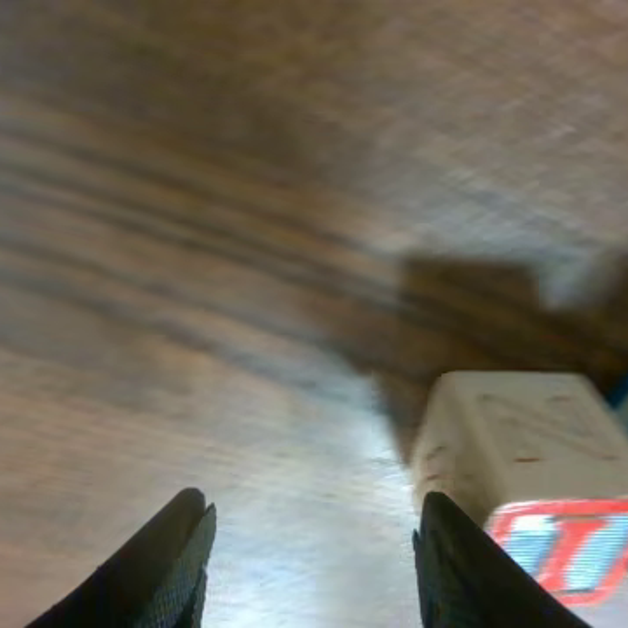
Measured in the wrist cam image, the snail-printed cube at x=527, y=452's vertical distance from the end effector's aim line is 13 mm up.
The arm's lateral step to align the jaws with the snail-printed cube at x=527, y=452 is 35 mm to the right.
